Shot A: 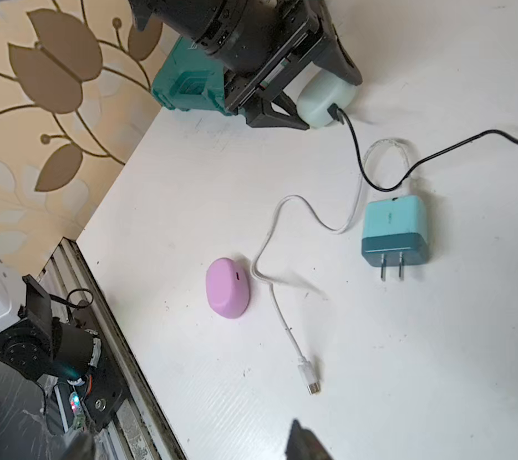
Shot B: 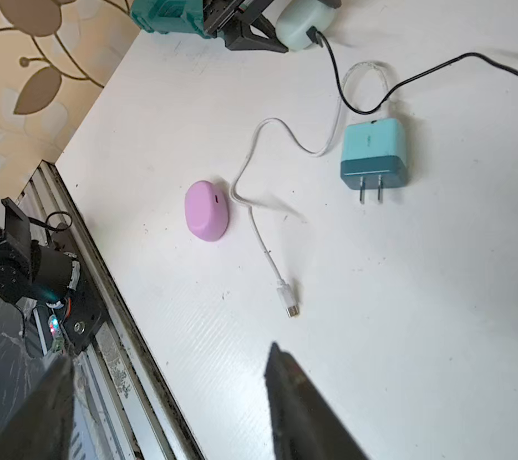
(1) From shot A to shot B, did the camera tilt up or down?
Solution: Down
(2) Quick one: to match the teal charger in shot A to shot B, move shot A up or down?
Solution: Up
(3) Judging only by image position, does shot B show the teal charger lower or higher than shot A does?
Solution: Higher
